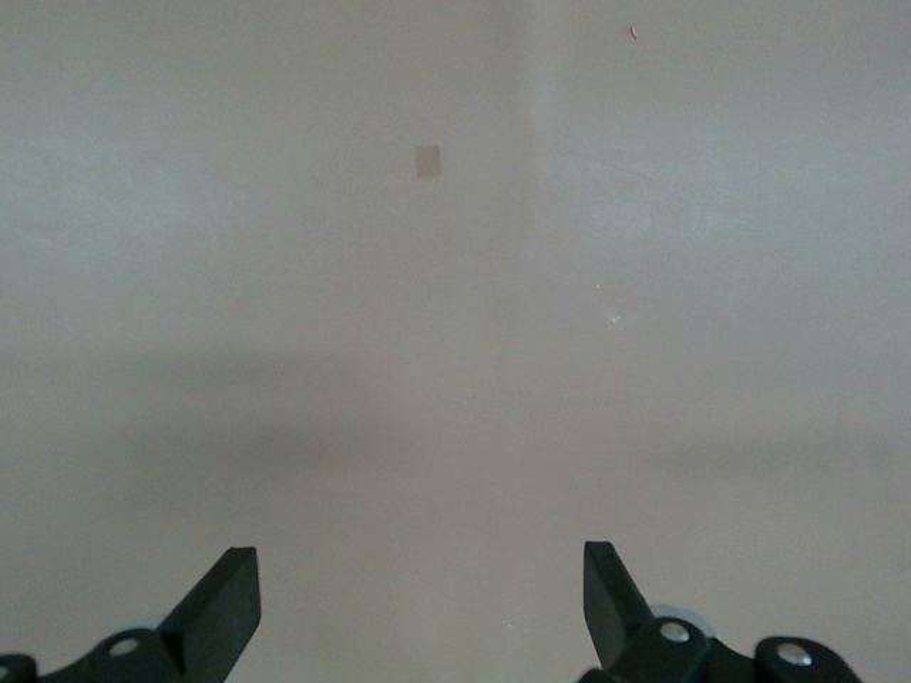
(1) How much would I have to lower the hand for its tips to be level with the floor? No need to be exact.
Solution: 41 centimetres
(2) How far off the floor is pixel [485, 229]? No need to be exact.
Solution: 0 centimetres
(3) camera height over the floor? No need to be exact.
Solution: 56 centimetres
